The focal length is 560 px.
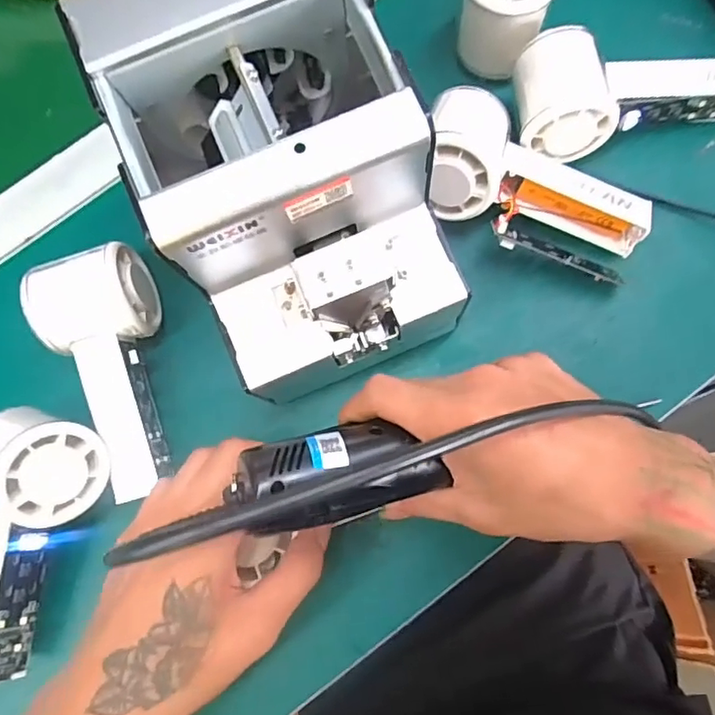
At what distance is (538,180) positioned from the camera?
0.330 m

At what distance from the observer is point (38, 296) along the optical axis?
0.331m

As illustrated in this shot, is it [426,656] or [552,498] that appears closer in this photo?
[552,498]

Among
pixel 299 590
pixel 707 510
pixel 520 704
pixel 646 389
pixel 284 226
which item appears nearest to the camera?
pixel 707 510

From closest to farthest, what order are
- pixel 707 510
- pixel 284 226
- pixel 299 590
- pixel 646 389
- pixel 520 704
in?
pixel 707 510, pixel 299 590, pixel 284 226, pixel 646 389, pixel 520 704

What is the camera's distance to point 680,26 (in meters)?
0.391

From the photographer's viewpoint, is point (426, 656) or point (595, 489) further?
point (426, 656)

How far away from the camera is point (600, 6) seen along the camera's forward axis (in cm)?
40.4

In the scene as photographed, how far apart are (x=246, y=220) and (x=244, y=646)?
7.31 inches

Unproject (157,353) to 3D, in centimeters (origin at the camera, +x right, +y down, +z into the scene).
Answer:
(-13.0, -0.3, 37.2)

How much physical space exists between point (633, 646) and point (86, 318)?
0.487 m

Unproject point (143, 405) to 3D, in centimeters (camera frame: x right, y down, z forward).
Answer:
(-12.8, 2.9, 34.0)

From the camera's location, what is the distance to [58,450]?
309mm

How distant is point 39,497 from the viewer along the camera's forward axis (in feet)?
0.996

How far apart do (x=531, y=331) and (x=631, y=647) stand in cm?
30.0

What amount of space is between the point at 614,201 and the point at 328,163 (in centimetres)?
19.7

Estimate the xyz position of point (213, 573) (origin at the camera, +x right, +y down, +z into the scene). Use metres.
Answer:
(-0.061, 0.093, 0.239)

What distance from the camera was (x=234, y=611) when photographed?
244 mm

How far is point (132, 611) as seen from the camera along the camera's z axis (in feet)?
0.783

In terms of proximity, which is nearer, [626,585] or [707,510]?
[707,510]

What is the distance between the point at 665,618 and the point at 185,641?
0.478 meters

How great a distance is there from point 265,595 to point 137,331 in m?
0.176

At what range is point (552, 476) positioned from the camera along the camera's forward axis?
0.222 m
